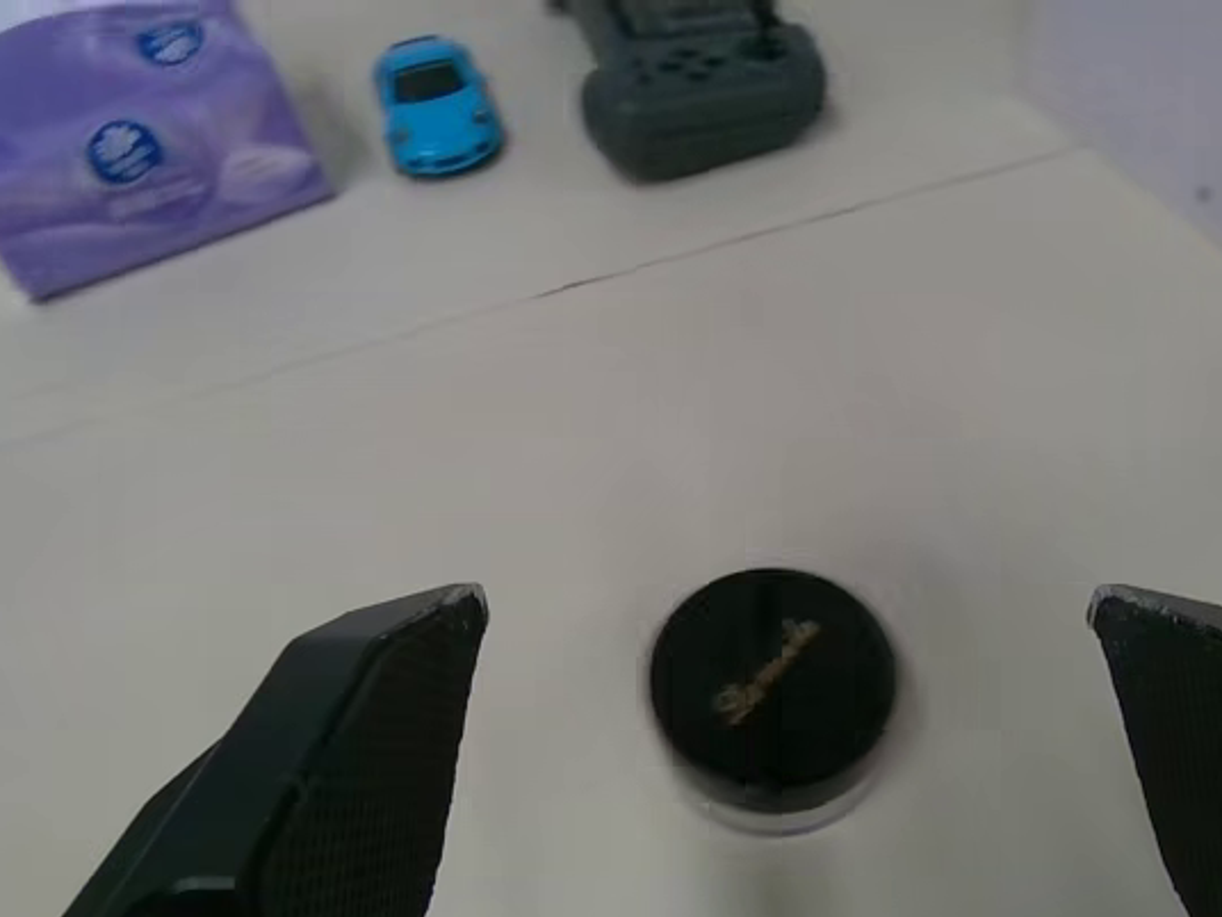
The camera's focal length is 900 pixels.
How much is the width of the compact? The real width of the compact is roughly 0.046 m.
